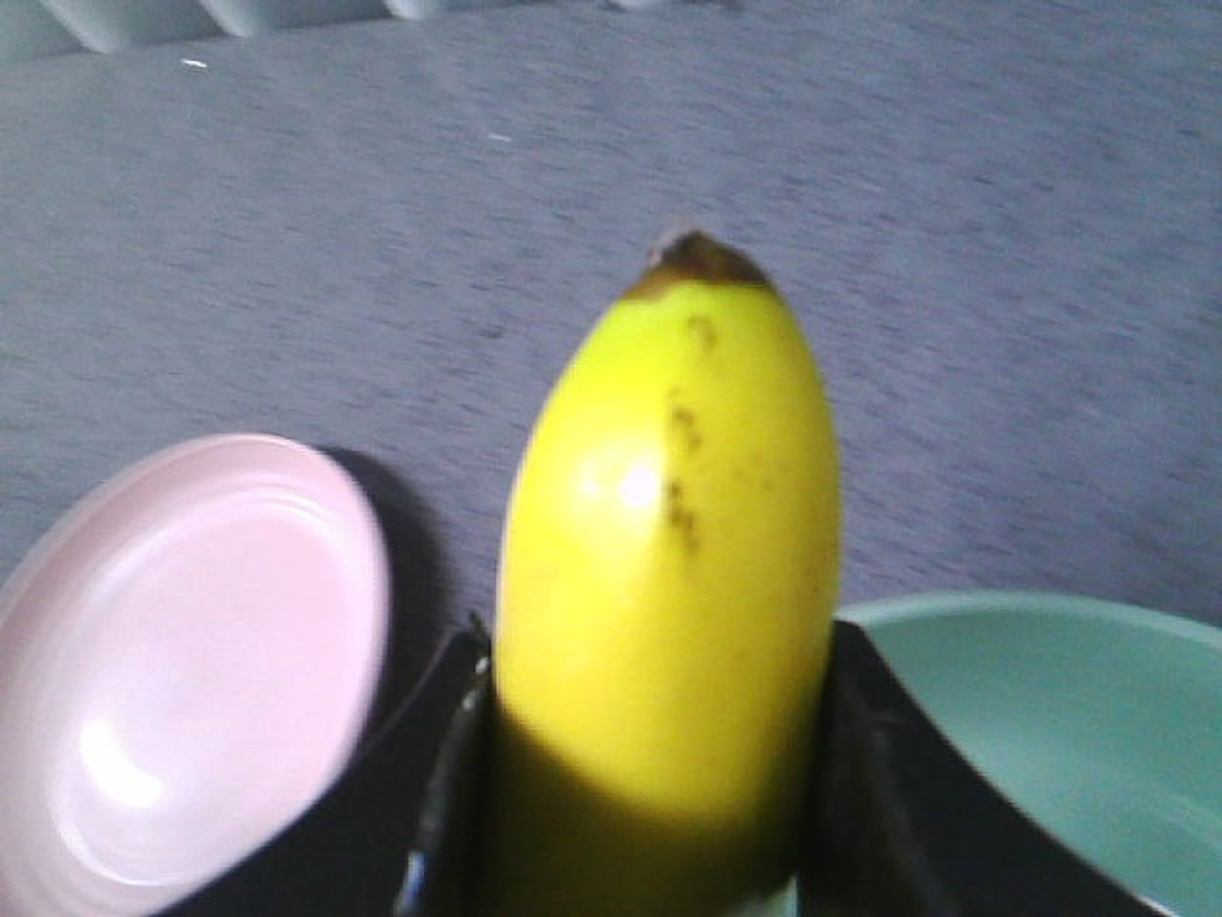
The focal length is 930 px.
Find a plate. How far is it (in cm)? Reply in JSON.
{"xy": [193, 629], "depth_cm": 37.1}
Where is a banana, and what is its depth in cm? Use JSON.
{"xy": [673, 535], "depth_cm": 8.1}
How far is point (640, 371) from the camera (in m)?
0.086
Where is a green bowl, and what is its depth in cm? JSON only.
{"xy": [1083, 702], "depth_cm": 19.1}
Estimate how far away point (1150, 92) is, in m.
0.331
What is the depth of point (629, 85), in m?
0.436
